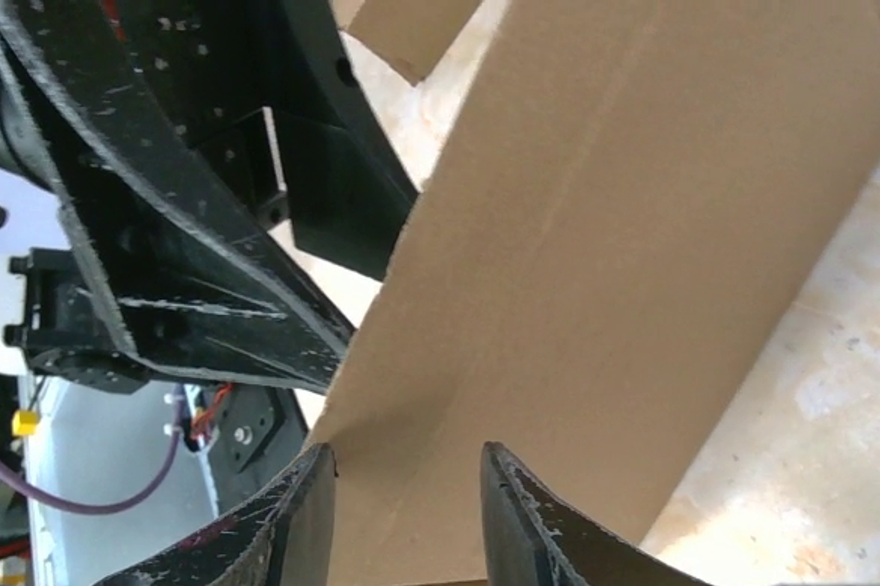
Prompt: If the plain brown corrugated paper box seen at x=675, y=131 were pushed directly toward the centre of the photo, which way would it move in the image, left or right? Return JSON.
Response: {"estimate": "left"}

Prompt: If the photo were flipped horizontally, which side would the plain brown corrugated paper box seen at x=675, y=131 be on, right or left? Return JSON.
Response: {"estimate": "left"}

